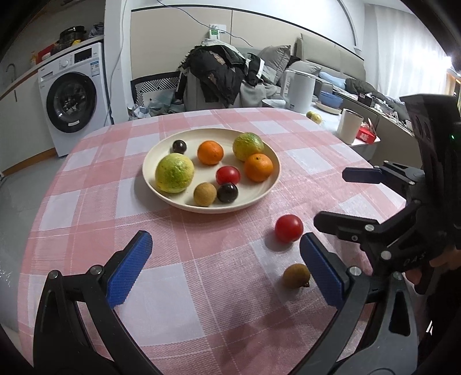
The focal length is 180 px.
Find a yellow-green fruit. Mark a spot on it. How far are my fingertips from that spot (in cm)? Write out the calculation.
Where the fingertips would meet: pixel (225, 226), depth ≈ 13.1 cm
Yellow-green fruit: pixel (175, 170), depth ≈ 19.4 cm
Ahead = object depth − fingertip depth = 19.4 − 13.1 = 6.3 cm
Right of the fingertips ≈ -5.6 cm
Down from the fingertips ≈ -4.7 cm
Total distance = √(ahead² + right² + down²) = √(6.3² + (-5.6)² + (-4.7)²) = 9.7 cm
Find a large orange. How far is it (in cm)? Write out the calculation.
Location: (258, 167)
Opposite edges: (248, 157), (268, 177)
Span in the image = √((268 − 248)² + (177 − 157)²) = 28 px
True span ≈ 3.7 cm
Depth = focal length × true span ÷ span in the image = 180 × 3.7 ÷ 28 = 23.8 cm
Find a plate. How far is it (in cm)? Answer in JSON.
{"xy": [252, 191], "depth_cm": 23.0}
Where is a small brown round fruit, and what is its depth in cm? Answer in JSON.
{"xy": [296, 276], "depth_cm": 12.6}
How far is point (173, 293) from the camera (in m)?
0.129
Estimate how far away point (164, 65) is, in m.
1.425
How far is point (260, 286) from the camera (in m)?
0.140
